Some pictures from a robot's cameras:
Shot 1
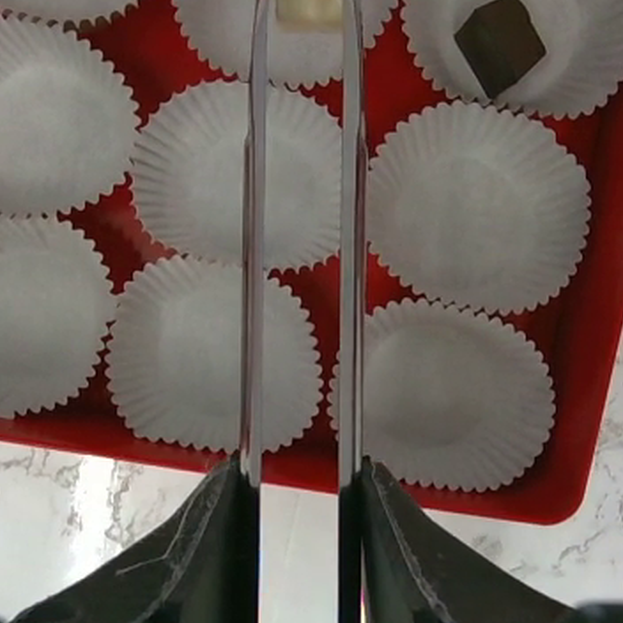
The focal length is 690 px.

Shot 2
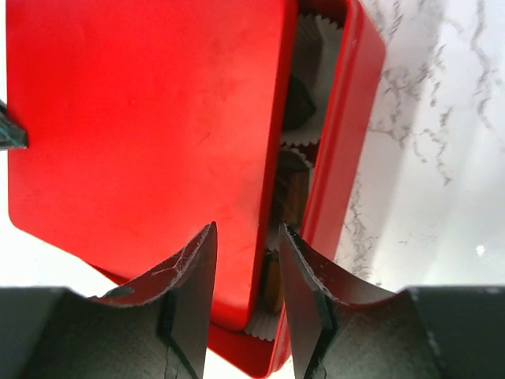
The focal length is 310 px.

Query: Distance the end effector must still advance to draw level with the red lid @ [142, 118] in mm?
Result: around 79 mm
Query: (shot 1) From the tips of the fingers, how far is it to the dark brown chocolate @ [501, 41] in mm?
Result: around 169 mm
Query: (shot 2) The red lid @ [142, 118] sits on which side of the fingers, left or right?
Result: left
